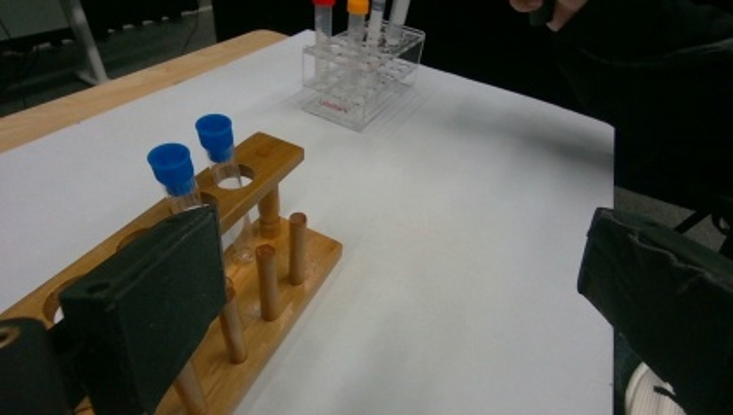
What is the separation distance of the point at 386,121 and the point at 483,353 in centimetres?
28.6

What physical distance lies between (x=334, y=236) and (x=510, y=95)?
38.2 centimetres

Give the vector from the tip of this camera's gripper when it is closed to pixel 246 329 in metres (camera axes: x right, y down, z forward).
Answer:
(-0.079, 0.062, 0.102)

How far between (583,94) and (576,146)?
0.245 ft

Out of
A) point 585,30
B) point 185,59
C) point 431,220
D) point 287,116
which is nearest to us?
point 431,220

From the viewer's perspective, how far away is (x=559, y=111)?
20.41 inches

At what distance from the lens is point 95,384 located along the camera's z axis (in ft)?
0.19

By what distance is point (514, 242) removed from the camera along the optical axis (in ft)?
1.04

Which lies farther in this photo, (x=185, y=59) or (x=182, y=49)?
(x=182, y=49)

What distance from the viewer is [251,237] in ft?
0.80

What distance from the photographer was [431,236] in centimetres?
31.1

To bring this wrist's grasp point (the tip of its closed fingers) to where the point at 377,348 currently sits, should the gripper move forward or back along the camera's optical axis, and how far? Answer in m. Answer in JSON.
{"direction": "forward", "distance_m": 0.120}

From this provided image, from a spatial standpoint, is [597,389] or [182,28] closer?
[597,389]

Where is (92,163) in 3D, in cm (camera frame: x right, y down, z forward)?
(-24.1, -3.9, 32.7)

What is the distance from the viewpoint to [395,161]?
385 millimetres

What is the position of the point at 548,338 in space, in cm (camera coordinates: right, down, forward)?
(12.3, 8.8, 25.3)

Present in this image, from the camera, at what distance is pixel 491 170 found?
0.39 m

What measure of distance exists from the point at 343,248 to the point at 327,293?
4.3cm

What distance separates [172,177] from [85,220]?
0.18 metres

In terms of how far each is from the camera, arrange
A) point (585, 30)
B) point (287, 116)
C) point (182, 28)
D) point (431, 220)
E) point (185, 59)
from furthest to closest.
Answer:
1. point (182, 28)
2. point (185, 59)
3. point (287, 116)
4. point (585, 30)
5. point (431, 220)

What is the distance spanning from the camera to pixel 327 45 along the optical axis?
0.39 m

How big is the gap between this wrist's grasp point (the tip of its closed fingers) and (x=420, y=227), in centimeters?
20.8

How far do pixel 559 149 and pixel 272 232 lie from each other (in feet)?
1.16

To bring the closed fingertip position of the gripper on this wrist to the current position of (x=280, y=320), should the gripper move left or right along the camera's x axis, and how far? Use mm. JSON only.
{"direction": "left", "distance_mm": 60}

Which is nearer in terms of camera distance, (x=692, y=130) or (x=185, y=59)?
(x=692, y=130)

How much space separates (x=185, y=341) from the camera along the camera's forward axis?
0.07 m

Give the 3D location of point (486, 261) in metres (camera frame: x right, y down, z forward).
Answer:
(0.095, 0.043, 0.298)
